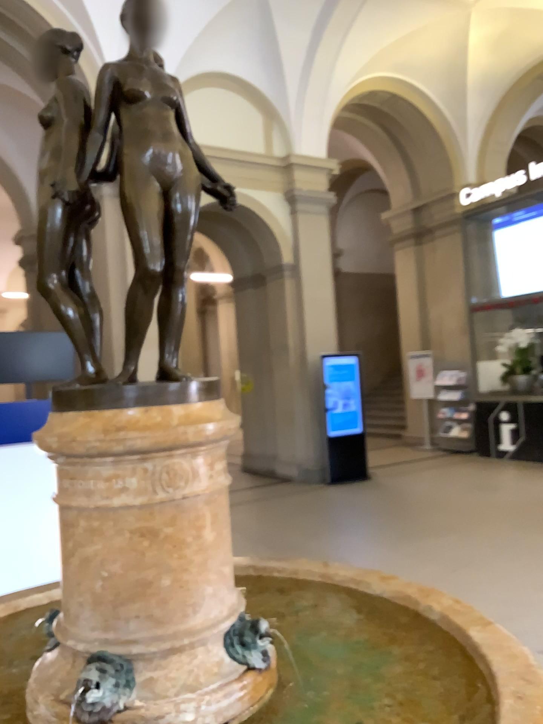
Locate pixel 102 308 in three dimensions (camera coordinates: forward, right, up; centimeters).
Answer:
(162, -45, 14)

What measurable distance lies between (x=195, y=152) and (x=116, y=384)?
0.66 m

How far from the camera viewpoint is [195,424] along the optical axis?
4.78ft

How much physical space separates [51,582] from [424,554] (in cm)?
316

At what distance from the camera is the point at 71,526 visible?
1479mm

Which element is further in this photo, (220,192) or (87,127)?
(220,192)

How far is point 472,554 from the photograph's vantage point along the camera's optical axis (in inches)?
186

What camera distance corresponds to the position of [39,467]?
15.0 feet

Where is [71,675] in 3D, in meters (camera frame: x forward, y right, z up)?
(1.45, -0.48, -0.75)

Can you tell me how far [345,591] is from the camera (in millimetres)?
2256

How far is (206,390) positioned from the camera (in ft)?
5.00

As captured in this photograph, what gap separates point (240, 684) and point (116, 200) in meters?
1.20

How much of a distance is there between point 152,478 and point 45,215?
719mm

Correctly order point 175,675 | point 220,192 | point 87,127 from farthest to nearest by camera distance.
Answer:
point 220,192, point 87,127, point 175,675

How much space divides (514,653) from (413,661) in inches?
13.3

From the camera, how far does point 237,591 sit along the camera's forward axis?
64.7 inches

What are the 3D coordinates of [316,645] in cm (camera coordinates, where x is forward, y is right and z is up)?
(194, 14, -91)

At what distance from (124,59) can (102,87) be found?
0.11m

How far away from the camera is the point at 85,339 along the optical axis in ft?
5.20

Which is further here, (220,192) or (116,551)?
(220,192)

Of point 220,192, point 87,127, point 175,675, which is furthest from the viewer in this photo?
point 220,192

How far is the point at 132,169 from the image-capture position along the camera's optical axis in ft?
4.82
